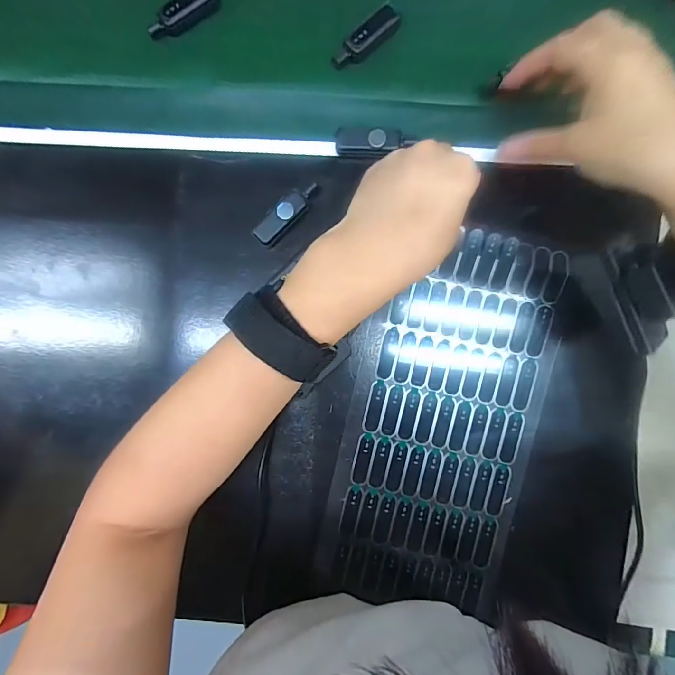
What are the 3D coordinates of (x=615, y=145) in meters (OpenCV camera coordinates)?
(0.149, -0.102, 0.207)

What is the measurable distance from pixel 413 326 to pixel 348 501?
14.2 cm

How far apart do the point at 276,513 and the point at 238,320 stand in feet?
0.57

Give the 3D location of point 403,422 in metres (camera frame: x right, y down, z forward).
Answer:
(0.050, 0.065, 0.290)

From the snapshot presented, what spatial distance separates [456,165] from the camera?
0.648 ft

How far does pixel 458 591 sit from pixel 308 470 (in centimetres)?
14.9

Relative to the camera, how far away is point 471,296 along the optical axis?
285 mm

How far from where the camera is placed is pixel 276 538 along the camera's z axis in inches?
11.36

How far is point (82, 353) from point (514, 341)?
0.33 metres

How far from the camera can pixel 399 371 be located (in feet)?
0.95

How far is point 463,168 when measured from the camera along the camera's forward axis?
198 millimetres

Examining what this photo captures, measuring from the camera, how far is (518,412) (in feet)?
0.95

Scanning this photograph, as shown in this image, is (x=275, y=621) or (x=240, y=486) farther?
(x=240, y=486)

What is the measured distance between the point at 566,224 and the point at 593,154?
0.227 ft

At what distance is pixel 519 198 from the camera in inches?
11.05

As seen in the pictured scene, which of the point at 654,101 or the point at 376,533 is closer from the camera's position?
the point at 654,101

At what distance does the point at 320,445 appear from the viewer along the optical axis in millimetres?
290

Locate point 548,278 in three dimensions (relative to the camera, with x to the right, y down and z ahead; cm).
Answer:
(15.4, -4.3, 28.1)

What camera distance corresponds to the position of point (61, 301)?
0.29m

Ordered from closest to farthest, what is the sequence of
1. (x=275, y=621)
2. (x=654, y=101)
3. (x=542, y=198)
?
(x=654, y=101) → (x=275, y=621) → (x=542, y=198)

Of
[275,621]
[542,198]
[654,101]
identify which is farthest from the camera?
[542,198]

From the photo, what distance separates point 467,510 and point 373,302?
7.75 inches
